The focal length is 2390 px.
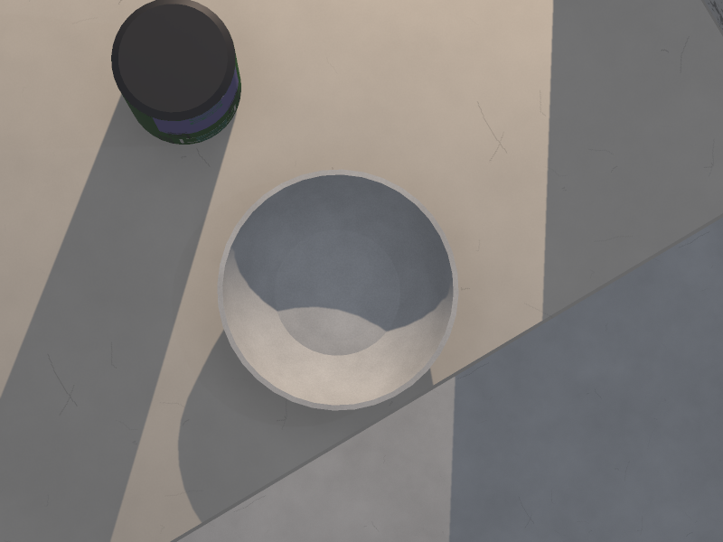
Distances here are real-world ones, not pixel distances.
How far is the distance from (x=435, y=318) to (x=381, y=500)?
32.69 inches

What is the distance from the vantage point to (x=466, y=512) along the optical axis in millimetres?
2172

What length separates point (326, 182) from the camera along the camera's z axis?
135.7cm

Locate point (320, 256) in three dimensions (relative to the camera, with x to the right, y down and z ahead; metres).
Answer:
(-0.024, -0.009, 1.381)

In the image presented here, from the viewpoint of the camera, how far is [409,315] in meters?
1.375

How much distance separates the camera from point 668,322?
218.6 centimetres

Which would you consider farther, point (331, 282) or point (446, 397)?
point (446, 397)

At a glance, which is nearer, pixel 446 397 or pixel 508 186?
pixel 508 186

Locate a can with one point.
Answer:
(177, 70)

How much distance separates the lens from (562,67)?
1395 millimetres

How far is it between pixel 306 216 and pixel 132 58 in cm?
16.2

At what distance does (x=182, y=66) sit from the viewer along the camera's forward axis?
126.7 cm

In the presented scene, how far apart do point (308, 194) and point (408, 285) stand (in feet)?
0.257

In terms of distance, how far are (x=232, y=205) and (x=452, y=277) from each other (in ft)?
0.451

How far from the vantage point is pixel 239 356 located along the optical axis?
1.343m

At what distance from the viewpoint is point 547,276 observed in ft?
4.552

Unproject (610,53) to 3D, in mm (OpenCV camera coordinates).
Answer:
(145, -127, 1396)
